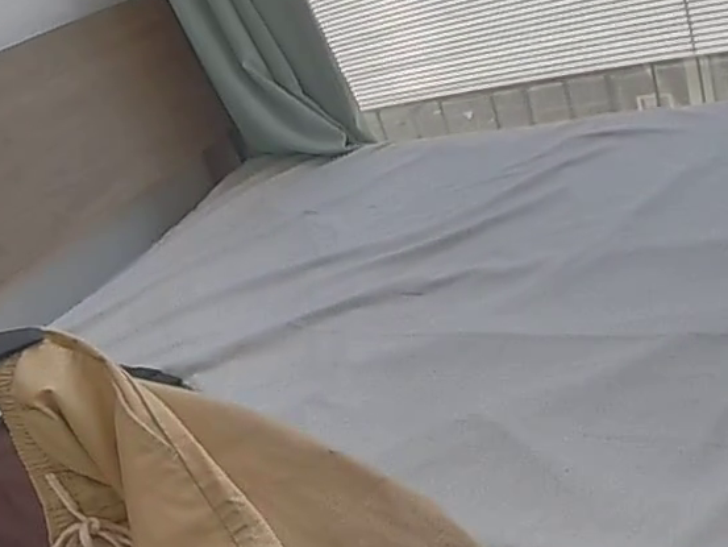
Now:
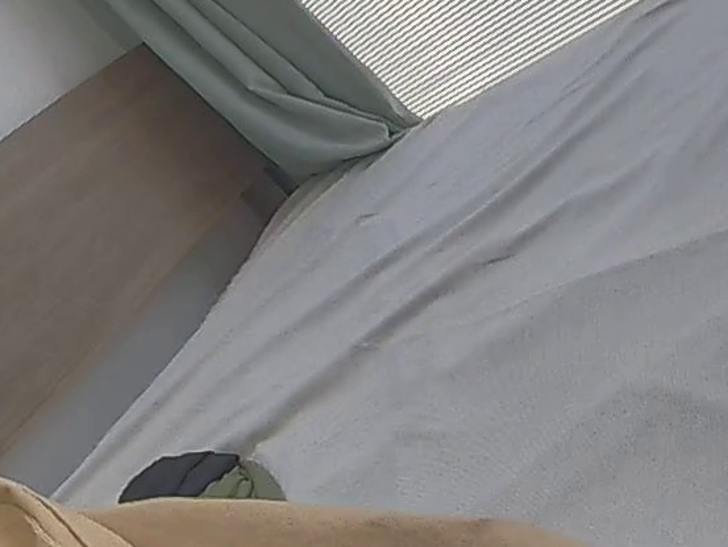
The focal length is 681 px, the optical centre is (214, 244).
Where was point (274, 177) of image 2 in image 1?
[235, 144]
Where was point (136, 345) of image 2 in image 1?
[84, 256]
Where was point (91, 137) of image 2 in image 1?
[94, 62]
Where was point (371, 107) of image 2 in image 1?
[338, 115]
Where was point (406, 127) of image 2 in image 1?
[361, 142]
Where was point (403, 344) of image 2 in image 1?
[325, 333]
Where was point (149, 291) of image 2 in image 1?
[106, 212]
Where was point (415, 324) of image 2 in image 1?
[337, 320]
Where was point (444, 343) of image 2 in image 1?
[357, 342]
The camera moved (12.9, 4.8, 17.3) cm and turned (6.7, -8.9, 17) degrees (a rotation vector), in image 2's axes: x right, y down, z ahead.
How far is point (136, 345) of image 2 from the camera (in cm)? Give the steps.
In image 1: (84, 256)
Lens distortion: small
Without the rotation = (84, 256) rotated by (-6.7, 8.9, -17) degrees = (210, 356)
Shift in x = 210 - 136 = 74 px
Pixels from centre = 210 - 214 = -4 px
Depth = (focal length · move right - pixels from centre · move ahead) / shift = (681 · 12.9 - (-4) · 17.3) / 74 = (8784.9 - (-69.2)) / 74 = 8854.1 / 74 = 119.7 cm
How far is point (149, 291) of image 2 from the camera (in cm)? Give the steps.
In image 1: (106, 212)
Lens distortion: small
Without the rotation = (106, 212) rotated by (-6.7, 8.9, -17) degrees = (218, 308)
Shift in x = 218 - 149 = 69 px
Pixels from centre = 218 - 214 = 4 px
Depth = (focal length · move right - pixels from centre · move ahead) / shift = (681 · 12.9 - 4 · 17.3) / 69 = (8784.9 - 69.2) / 69 = 8715.7 / 69 = 126.3 cm
